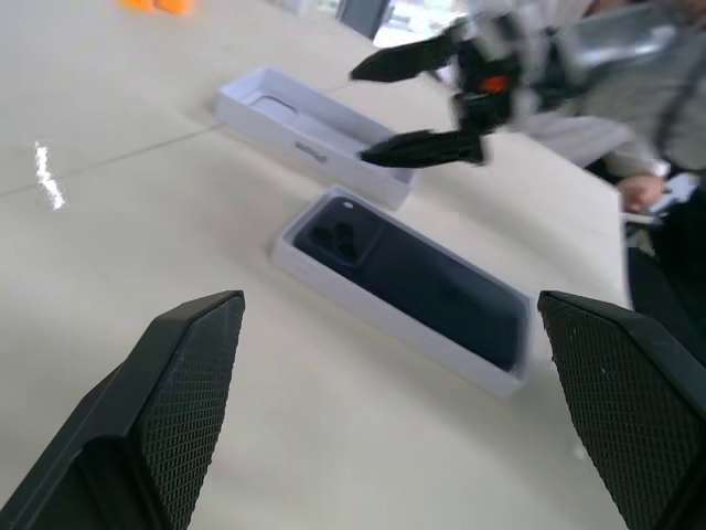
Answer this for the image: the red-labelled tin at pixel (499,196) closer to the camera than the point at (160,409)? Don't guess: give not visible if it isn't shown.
not visible

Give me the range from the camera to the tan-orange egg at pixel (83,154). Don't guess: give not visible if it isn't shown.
not visible

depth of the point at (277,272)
254 millimetres

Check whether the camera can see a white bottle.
no

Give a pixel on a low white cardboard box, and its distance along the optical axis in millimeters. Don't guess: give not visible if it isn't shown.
(332,289), 253 millimetres

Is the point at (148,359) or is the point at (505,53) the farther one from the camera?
the point at (505,53)

